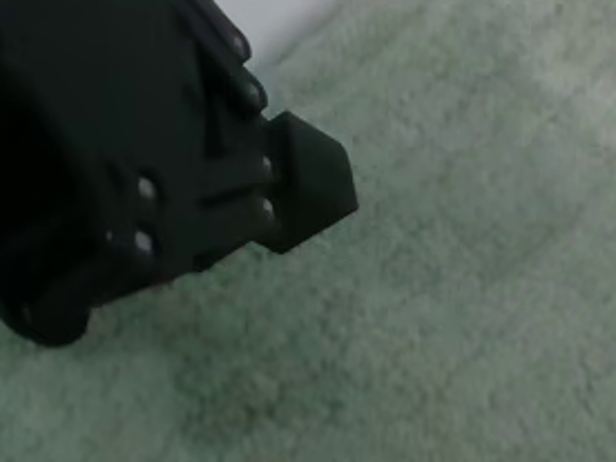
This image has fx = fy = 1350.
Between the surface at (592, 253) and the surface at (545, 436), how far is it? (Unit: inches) 1.7in
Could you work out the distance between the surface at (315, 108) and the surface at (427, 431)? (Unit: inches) 3.2in
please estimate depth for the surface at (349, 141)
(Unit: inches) 11.5in
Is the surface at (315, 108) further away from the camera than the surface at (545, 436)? yep
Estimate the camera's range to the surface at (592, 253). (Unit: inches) 10.7in
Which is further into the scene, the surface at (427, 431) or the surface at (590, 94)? the surface at (590, 94)
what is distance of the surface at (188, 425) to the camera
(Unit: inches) 10.0in
